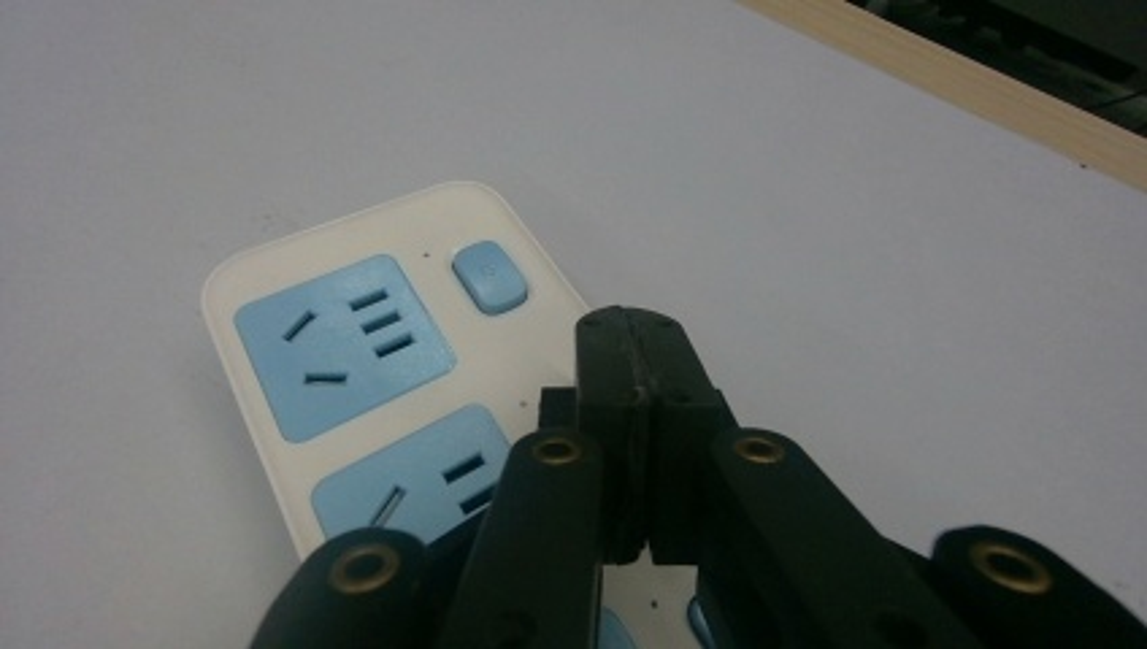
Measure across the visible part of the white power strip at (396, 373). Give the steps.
True size ~ 6.9 cm
Edges: (249, 431), (579, 302)
Size in pixels = sqrt((579 - 249)**2 + (431 - 302)**2) = 354 px
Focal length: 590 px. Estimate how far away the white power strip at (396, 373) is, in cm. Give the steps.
Distance from the camera = focal length * true size / size in pixels = 590 * 6.9 / 354 = 11.5 cm
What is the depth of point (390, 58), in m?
0.218
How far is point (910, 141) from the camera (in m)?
0.229
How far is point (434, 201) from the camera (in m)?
0.142
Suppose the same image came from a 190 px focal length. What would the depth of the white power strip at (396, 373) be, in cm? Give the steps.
Distance from the camera = focal length * true size / size in pixels = 190 * 6.9 / 354 = 3.7 cm
